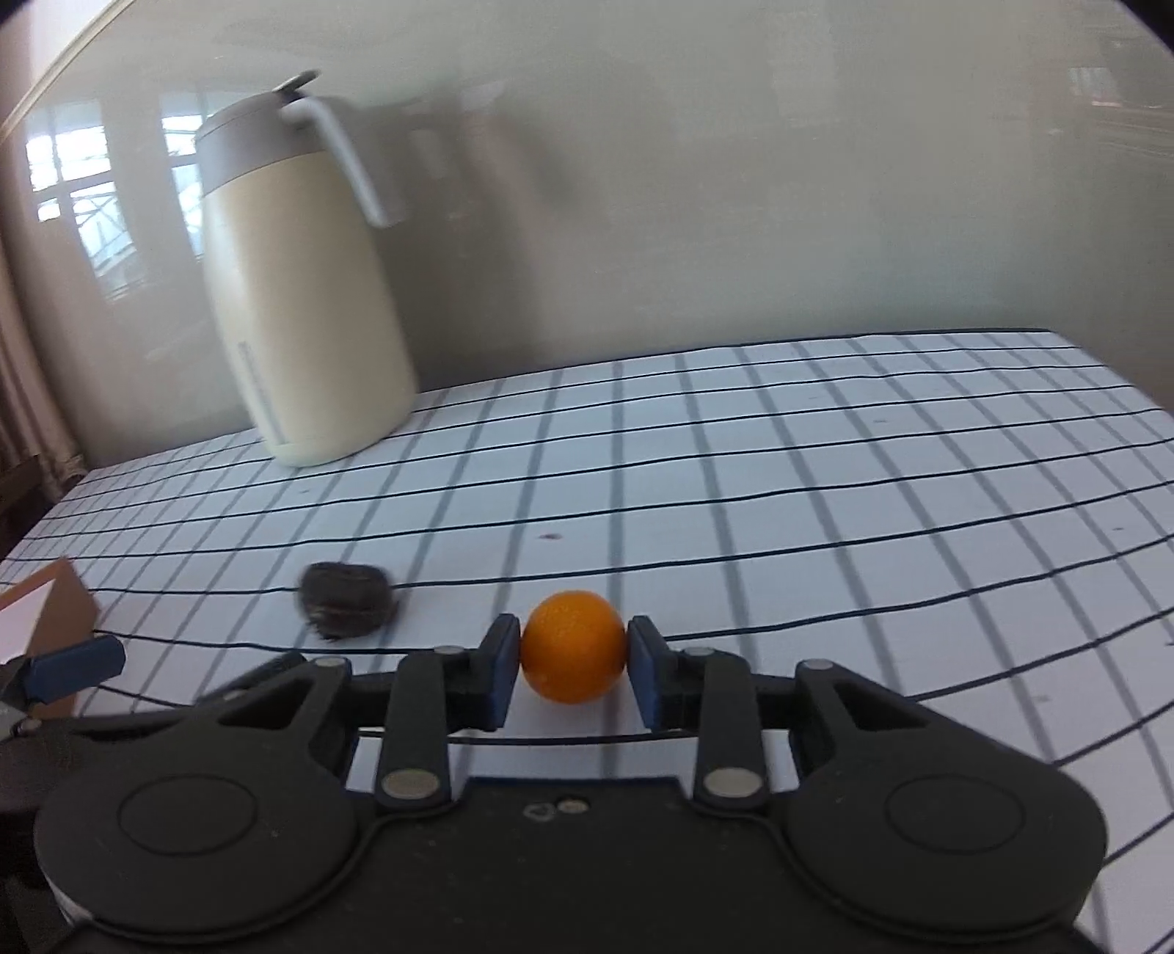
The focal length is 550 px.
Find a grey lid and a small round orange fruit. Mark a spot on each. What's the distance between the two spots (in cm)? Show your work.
Grey lid: at (246, 137), depth: about 24.9 cm
Small round orange fruit: at (572, 637), depth: about 13.3 cm
Offset in the image plane: about 34.2 cm
Depth offset = 24.9 - 13.3 = 11.6 cm
Distance = sqrt(offset in the image plane^2 + depth offset^2) = sqrt(34.2^2 + 11.6^2) = 36.1 cm
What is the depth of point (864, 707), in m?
0.07
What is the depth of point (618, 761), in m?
0.15
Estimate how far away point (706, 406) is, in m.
0.33
